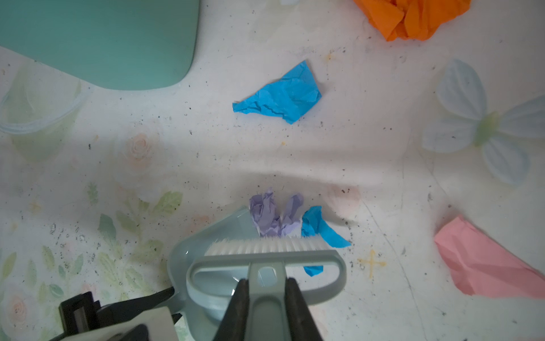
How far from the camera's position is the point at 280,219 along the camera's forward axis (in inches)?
8.58

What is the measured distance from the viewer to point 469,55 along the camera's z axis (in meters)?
0.179

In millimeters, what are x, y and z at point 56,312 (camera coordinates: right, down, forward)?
(-349, 202, 313)

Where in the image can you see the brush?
(265, 251)

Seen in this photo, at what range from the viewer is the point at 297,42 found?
22.2cm

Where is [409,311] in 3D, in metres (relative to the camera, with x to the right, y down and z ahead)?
(0.138, 0.119, 0.184)

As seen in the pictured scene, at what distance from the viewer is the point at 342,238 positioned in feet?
0.655

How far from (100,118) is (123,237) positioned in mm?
176

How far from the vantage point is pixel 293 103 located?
21.2cm

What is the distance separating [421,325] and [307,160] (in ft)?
0.604

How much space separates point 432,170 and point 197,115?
271 millimetres

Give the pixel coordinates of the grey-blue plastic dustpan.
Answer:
[180, 259]

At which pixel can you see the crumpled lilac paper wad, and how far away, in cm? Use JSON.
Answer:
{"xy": [269, 217], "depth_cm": 21.0}

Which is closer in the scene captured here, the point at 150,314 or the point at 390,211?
the point at 150,314

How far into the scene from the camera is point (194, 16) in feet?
0.799

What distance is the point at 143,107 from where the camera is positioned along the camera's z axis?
0.278 metres

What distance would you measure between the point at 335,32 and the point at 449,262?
244mm

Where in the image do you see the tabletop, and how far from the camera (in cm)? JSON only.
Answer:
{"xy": [206, 165], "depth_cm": 24.8}

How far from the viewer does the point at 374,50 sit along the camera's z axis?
200 millimetres

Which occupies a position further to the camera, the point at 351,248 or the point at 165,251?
the point at 165,251

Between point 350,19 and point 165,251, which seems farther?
point 165,251
